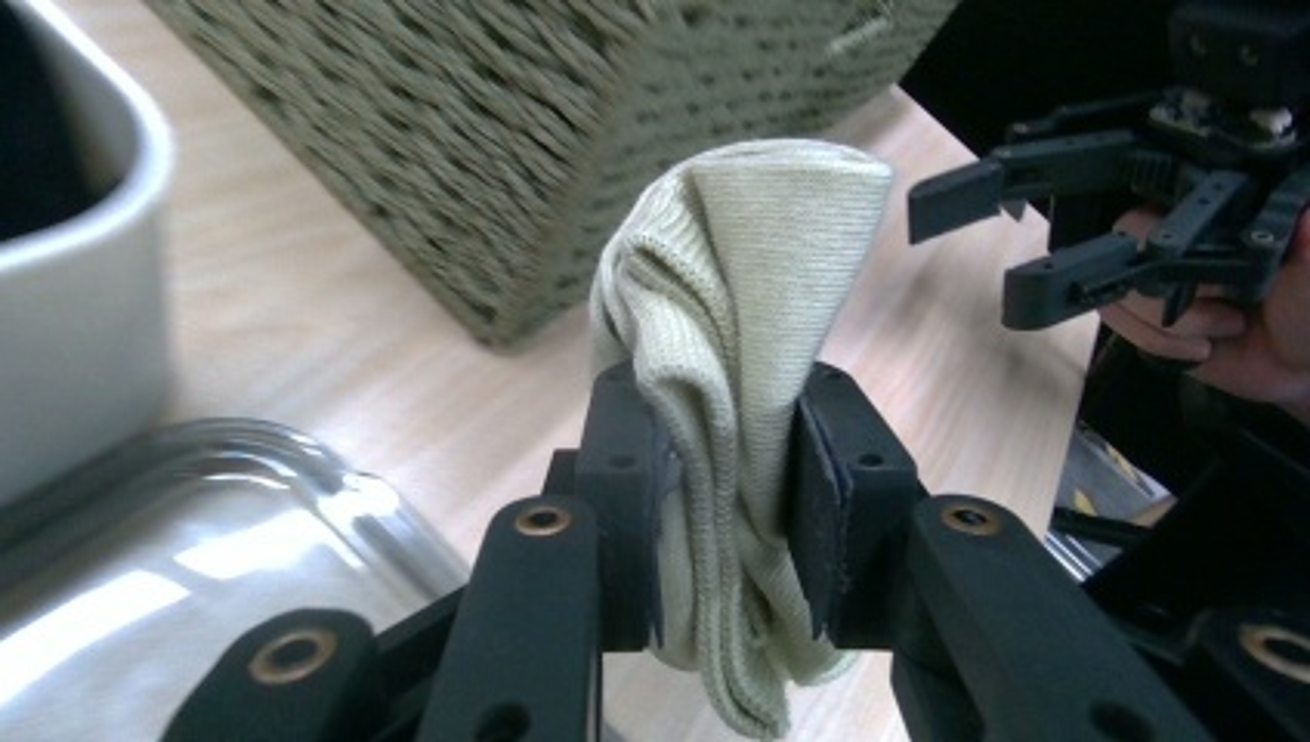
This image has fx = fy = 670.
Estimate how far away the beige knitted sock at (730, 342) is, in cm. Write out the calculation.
Physical size ≈ 7.1 cm
Edges: (698, 665), (750, 142)
Size in the image = √((750 - 698)² + (665 - 142)²) = 526 px
Distance = focal length · physical size / size in the image = 670 · 7.1 / 526 = 9.0 cm
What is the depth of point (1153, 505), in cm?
146.6
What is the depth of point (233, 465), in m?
0.158
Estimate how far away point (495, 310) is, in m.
0.195
